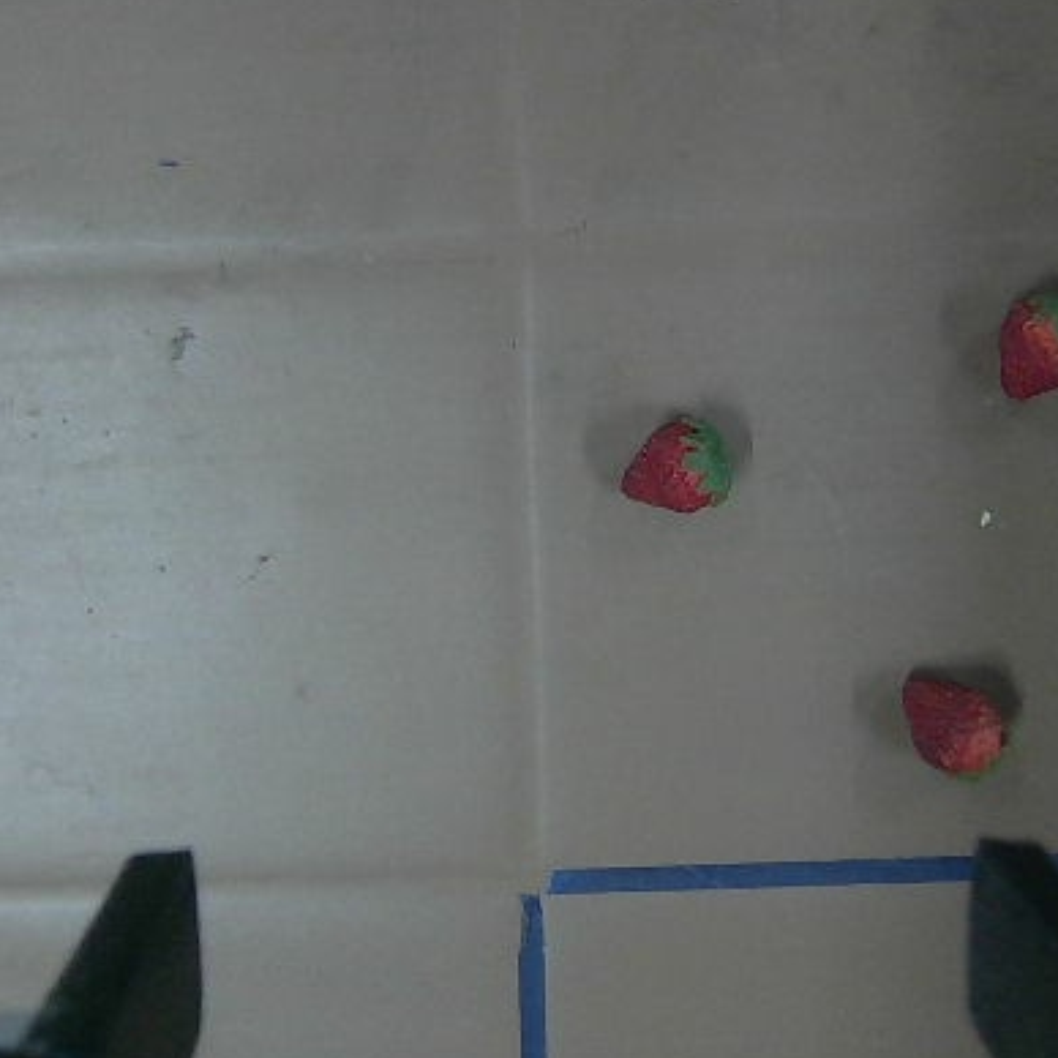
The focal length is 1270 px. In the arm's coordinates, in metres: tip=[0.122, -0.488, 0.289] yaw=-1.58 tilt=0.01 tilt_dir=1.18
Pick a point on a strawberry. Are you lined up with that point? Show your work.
Strawberry: pixel (680, 473)
Where the gripper would land: (531, 504)
Offset right in the picture: about 0.049 m
Offset up in the picture: about 0.013 m
Picture right, in the arm's axes = (cos(yaw), sin(yaw)) = (cos(-1.58), sin(-1.58)) = (-0.009, -1.000)
Picture up, in the arm's axes = (-sin(yaw), cos(yaw)) = (1.000, -0.009)
Move = offset right * picture right + offset up * picture up = 0.049 * (-0.009, -1.000) + 0.013 * (1.000, -0.009) = (0.013, -0.049) m
New position = tip + move = (0.122, -0.488) + (0.013, -0.049) = (0.135, -0.537) m
Distance to move = sqrt(0.013^2 + (-0.049)^2) = 0.051 m
Lined up (within 0.02 m)? 0.051 >= 0.02, so no
